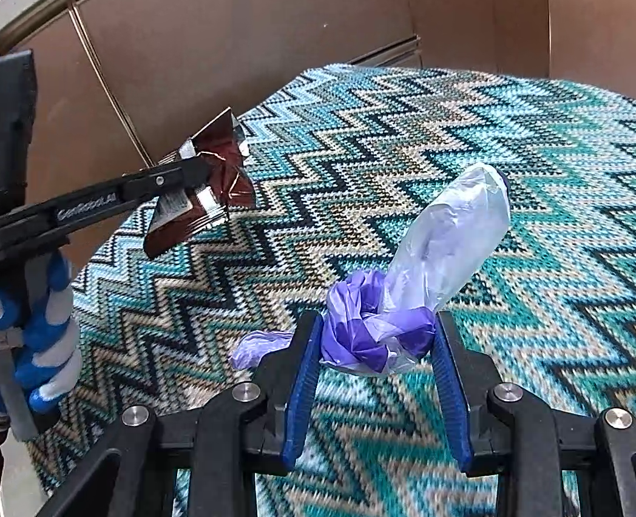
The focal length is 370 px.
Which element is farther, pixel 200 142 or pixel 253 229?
pixel 253 229

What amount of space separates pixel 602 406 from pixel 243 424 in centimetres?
16.8

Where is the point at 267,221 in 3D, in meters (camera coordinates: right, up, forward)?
(-0.042, 0.030, 0.306)

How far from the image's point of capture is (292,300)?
0.804ft

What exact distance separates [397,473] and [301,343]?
101 mm

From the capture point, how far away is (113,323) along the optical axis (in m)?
0.287

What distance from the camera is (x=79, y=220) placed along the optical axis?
15.4cm

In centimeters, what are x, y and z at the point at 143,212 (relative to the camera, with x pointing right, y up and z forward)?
(-19.7, 4.7, 38.6)

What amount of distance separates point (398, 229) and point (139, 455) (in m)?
0.224

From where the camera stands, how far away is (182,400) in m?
0.218

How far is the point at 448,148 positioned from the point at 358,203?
0.095 meters

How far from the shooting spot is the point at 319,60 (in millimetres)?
588

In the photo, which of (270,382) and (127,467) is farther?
(270,382)

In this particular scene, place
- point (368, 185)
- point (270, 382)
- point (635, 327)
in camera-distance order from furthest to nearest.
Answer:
point (368, 185) → point (635, 327) → point (270, 382)

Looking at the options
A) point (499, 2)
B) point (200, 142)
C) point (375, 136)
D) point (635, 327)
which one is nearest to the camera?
point (635, 327)

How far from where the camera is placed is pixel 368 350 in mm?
105

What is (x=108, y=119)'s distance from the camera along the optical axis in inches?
18.15

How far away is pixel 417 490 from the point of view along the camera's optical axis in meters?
0.146

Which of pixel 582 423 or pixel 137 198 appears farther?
pixel 137 198

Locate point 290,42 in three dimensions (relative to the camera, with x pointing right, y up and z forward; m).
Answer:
(-0.057, 0.351, 0.542)

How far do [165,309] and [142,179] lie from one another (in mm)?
123

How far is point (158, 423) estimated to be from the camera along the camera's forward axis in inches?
2.94

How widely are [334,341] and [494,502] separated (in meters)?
0.111
